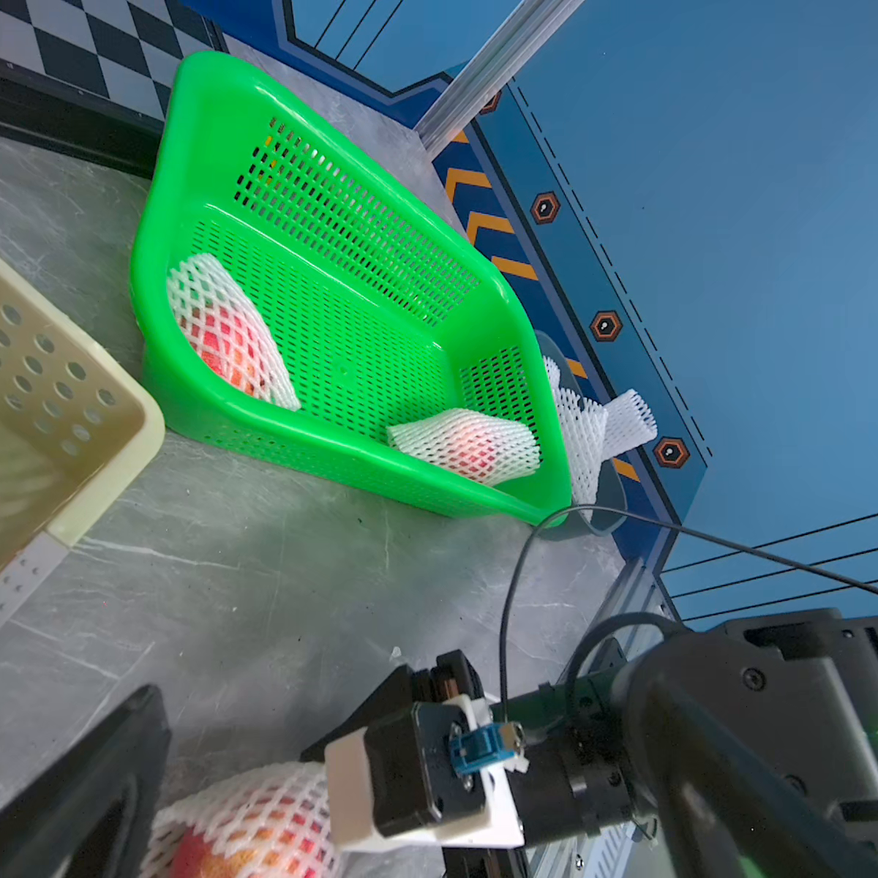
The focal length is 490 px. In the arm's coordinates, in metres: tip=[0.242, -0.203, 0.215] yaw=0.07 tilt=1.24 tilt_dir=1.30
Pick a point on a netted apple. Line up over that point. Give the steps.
Netted apple: pixel (254, 830)
Where the gripper would land: (85, 766)
Gap right in the image: about 0.050 m
Gap up in the image: about -0.020 m
Image right, in the arm's axes = (cos(yaw), sin(yaw)) = (cos(0.07), sin(0.07)) = (0.998, 0.070)
Image up, in the arm's axes = (-sin(yaw), cos(yaw)) = (-0.070, 0.998)
Move = gap right * image right + gap up * image up = 0.050 * (0.998, 0.070) + (-0.020) * (-0.070, 0.998) = (0.051, -0.016) m
New position = tip + move = (0.242, -0.203) + (0.051, -0.016) = (0.293, -0.219) m
Distance to move = sqrt(0.051^2 + (-0.016)^2) = 0.053 m
Lined up to begin with (within 0.02 m)? 0.053 >= 0.02, so no
